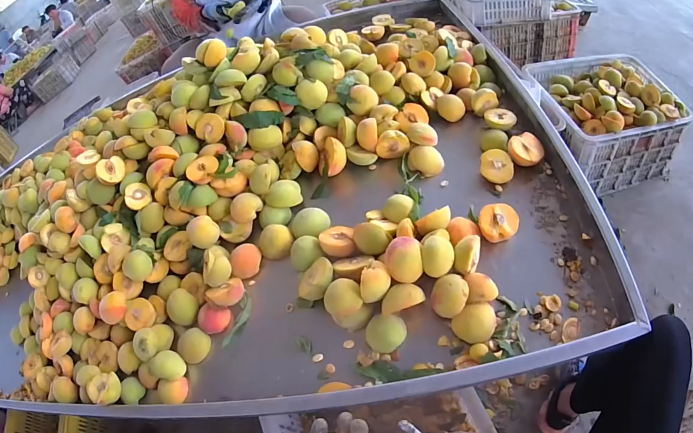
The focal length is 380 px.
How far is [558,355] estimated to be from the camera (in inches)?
16.08

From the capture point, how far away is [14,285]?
834 millimetres

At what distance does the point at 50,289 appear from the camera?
66.3 centimetres

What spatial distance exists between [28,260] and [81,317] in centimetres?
30.7

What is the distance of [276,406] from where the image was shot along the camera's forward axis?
0.434 meters

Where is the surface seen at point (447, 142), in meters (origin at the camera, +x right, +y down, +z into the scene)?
(0.201, -0.150, 0.733)

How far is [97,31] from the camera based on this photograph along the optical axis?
354.3 cm

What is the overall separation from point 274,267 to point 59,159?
829 mm

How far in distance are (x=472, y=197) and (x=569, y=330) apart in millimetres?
281

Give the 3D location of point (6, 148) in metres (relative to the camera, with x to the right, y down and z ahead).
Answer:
(-3.289, -0.836, 2.576)

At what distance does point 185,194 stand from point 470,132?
57.0 cm

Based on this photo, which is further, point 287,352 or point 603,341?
point 287,352

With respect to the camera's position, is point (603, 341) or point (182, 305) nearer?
point (603, 341)

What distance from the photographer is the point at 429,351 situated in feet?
1.622

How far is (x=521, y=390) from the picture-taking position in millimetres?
756

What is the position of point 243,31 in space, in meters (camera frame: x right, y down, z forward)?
(-0.380, -0.728, 1.309)

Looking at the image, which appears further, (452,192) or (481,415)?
(452,192)

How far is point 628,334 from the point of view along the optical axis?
0.397 meters

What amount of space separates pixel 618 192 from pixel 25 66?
5078 millimetres

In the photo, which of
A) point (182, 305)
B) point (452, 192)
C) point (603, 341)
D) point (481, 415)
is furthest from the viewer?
point (452, 192)

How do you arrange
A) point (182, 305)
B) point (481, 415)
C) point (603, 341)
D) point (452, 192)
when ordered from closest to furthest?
point (603, 341) < point (481, 415) < point (182, 305) < point (452, 192)

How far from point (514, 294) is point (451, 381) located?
18.3 cm

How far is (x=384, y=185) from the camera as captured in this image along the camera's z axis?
0.733 metres
